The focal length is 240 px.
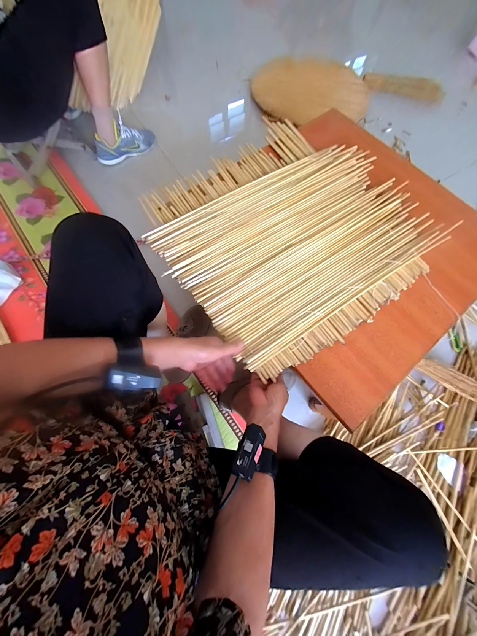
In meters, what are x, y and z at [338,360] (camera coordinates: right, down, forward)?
(0.218, 0.092, 0.512)

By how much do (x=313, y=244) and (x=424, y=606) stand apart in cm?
91.7

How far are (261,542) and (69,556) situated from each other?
214 millimetres

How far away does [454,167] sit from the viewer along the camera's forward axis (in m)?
1.026

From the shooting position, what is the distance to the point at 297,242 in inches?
22.95

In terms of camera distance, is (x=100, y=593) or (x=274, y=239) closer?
(x=100, y=593)

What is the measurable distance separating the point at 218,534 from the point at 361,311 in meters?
0.477

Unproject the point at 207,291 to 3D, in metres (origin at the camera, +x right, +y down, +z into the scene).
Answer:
(-0.069, -0.058, 0.528)

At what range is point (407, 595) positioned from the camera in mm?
586

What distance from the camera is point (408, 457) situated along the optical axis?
649 millimetres

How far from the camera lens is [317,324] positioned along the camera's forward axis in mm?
514

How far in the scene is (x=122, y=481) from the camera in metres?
0.220

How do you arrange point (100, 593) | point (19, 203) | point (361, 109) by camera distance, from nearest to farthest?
point (100, 593) → point (19, 203) → point (361, 109)

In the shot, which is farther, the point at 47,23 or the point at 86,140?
the point at 86,140

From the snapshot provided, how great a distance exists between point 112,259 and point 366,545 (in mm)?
541

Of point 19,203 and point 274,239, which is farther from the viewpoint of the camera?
point 19,203

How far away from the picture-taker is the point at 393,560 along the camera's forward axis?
0.937ft

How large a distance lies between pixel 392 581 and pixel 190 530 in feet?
0.848

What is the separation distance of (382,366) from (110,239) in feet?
1.929

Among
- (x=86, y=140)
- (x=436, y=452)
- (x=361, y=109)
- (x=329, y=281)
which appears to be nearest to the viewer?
(x=329, y=281)

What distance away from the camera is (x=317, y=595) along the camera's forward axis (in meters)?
0.570

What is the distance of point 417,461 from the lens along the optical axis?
640 millimetres

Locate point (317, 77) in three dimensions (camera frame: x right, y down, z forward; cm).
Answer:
(35.6, -108.5, 106.2)
